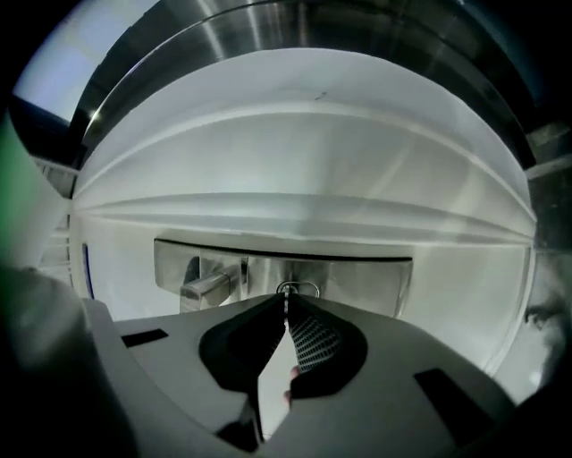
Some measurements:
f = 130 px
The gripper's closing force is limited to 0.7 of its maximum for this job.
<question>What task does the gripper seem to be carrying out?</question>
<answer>It seems to be working at the lock or handle on a metal plate fixed to a white panel.</answer>
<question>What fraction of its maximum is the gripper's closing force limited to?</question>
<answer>0.7 of maximum</answer>
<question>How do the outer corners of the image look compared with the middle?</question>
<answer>The corners are darker and blurrier than the brighter middle.</answer>
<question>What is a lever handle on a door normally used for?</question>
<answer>It is pressed or turned to release the latch so the door can be opened.</answer>
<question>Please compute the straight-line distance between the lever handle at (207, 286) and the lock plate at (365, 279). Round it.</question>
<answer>I get 0.14 m.</answer>
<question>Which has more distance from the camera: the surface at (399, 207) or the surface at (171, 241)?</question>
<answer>Probably the surface at (171, 241).</answer>
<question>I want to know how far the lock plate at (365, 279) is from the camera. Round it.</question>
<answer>That's 0.11 m.</answer>
